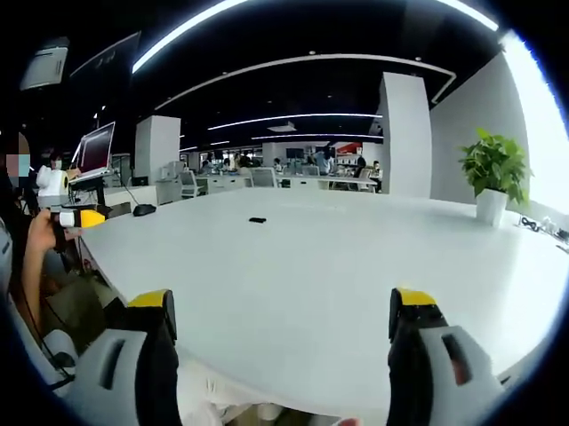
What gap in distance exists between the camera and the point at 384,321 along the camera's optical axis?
14.0cm

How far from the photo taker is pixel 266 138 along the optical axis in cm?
509.2

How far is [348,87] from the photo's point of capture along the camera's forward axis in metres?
2.996

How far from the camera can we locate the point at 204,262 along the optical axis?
264mm

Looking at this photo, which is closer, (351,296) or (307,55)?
(351,296)

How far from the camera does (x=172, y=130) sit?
427.5 centimetres

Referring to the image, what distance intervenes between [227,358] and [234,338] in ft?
0.078

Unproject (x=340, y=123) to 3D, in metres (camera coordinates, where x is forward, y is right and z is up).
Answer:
(4.704, 1.623, 2.512)

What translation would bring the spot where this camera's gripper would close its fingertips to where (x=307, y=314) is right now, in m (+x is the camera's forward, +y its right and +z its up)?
(0.036, 0.012, -0.045)

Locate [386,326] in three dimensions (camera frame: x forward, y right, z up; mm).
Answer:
(134, 97, -108)

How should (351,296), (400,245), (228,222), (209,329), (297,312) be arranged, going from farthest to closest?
1. (228,222)
2. (400,245)
3. (351,296)
4. (297,312)
5. (209,329)

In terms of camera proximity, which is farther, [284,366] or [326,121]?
[326,121]

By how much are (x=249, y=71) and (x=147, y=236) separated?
3510 millimetres

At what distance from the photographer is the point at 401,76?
6.696ft

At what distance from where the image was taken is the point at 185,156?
17.499ft

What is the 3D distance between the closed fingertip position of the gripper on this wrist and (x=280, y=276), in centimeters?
11.5

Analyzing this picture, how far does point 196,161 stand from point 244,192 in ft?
17.066

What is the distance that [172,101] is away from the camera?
3.375 m

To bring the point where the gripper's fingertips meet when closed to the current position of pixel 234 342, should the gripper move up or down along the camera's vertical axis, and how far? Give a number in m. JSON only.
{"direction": "down", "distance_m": 0.052}

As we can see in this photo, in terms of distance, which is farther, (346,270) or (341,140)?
(341,140)

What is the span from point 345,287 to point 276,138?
5.411 metres

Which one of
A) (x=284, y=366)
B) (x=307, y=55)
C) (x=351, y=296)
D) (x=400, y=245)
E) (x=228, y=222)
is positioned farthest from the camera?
(x=307, y=55)

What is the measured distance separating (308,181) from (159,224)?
2393 mm

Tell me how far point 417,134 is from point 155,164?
5.731 metres

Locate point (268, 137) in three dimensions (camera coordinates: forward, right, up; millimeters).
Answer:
(5117, -419, 2188)

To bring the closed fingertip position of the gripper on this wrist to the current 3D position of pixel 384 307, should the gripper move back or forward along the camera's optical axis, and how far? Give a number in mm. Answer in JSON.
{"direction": "forward", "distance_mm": 34}

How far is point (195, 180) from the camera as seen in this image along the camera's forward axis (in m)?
3.281
